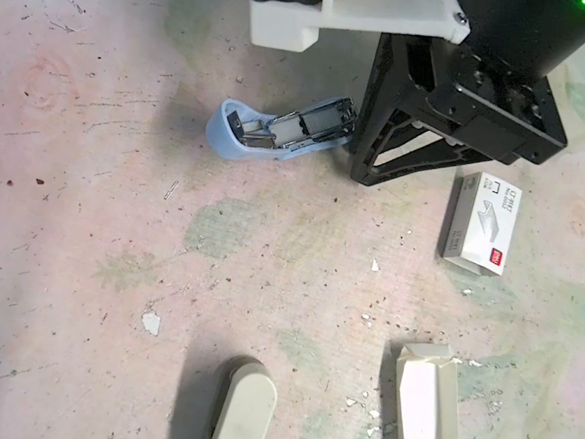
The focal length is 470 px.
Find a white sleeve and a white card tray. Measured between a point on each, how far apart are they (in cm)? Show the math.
White sleeve: pixel (481, 221), depth ≈ 28.8 cm
White card tray: pixel (425, 406), depth ≈ 27.5 cm
Gap across the image ≈ 10.8 cm
Depth gap = 28.8 - 27.5 = 1.3 cm
Straight-line distance = sqrt(gap across the image^2 + depth gap^2) = sqrt(10.8^2 + 1.3^2) = 10.9 cm
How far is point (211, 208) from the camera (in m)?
0.277
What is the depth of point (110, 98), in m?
0.276
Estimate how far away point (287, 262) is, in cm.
28.0
